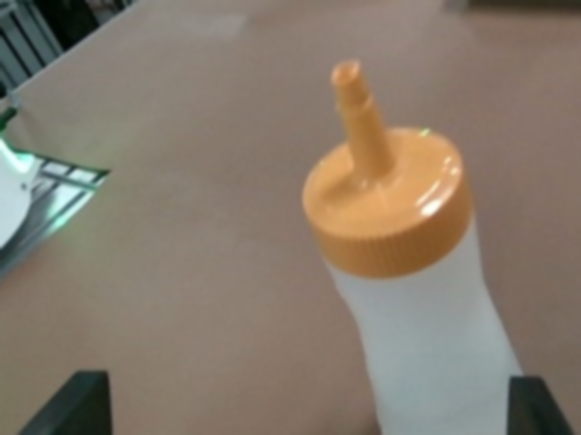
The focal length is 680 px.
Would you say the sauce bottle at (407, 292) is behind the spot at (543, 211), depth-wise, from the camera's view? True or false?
False.

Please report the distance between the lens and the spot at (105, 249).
Roughly 50.3 centimetres.

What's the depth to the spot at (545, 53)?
Roughly 50.5 centimetres.

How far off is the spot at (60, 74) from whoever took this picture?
Roughly 76.3 centimetres.

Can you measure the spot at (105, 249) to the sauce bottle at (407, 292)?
Roughly 33.4 centimetres.

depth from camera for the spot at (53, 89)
Roughly 74.1 centimetres.

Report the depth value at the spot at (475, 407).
Roughly 26.2 centimetres.

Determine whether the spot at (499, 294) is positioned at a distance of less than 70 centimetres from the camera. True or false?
True.

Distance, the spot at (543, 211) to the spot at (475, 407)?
Roughly 16.8 centimetres.

